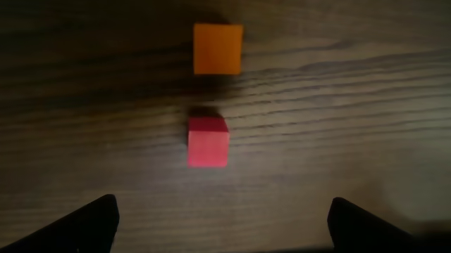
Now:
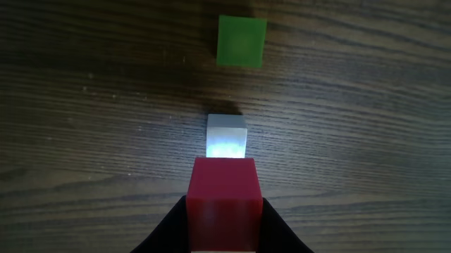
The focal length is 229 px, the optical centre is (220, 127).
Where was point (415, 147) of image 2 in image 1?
out of view
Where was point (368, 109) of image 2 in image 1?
out of view
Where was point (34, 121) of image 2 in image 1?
out of view
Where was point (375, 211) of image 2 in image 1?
[394, 70]
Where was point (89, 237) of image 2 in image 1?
[37, 131]
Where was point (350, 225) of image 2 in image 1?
[368, 91]
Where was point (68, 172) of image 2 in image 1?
out of view
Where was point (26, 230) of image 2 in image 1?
out of view
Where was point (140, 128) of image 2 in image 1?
out of view
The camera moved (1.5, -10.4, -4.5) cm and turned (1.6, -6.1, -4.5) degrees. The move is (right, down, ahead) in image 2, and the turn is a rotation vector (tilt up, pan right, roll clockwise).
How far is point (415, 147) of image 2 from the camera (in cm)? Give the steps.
Same point in image 1: out of view, so can't triangulate
Depth ≈ 18.2 cm
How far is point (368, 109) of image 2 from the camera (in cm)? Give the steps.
Same point in image 1: out of view, so can't triangulate
Depth ≈ 17.0 cm
